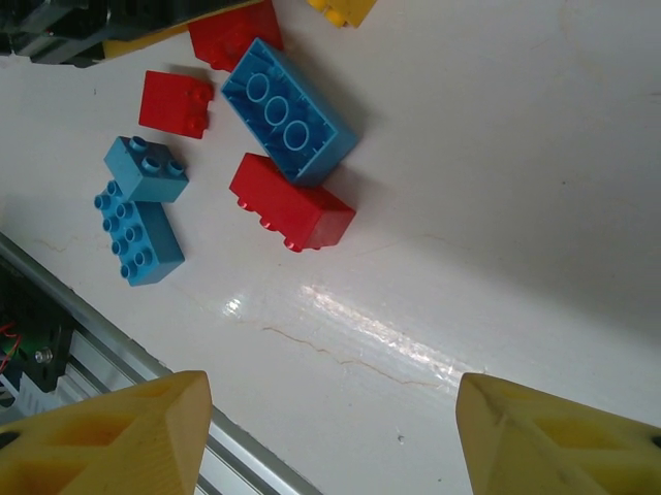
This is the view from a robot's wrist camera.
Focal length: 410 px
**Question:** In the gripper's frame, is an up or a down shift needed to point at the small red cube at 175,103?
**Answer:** For pointing at the small red cube at 175,103, the required vertical shift in the gripper's frame is up.

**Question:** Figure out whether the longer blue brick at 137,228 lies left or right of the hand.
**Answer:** I'm going with left.

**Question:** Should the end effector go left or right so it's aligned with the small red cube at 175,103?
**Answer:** Left, judging by the image.

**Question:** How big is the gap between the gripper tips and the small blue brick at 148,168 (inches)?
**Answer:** approx 7.0 inches

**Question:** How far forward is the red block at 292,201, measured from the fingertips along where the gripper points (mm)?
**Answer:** Something like 90 millimetres.

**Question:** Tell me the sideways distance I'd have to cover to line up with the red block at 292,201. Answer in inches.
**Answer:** Maybe 0.7 inches to the left.

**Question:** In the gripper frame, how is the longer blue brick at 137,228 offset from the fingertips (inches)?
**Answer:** It's 4.5 inches to the left, 0.9 inches down and 5.8 inches forward.

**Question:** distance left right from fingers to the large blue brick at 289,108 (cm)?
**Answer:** Something like 2.0 centimetres to the left.

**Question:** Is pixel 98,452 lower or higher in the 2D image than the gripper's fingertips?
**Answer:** In the 2D image, pixel 98,452 appears lower than the gripper's fingertips.

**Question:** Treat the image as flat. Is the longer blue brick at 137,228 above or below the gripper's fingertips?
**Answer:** In the image, the longer blue brick at 137,228 is above the gripper's fingertips.

